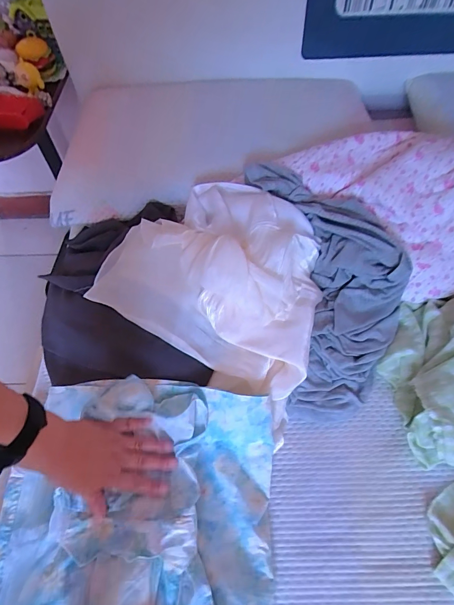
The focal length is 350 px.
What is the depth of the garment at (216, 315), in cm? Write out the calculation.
Edge pixels: (127, 234), (305, 377)
True size ≈ 37.5 cm
Size in pixels = sqrt((305 - 127)^2 + (377 - 234)^2) = 228 px
Distance from the camera = focal length * true size / size in pixels = 350 * 37.5 / 228 = 57.6 cm
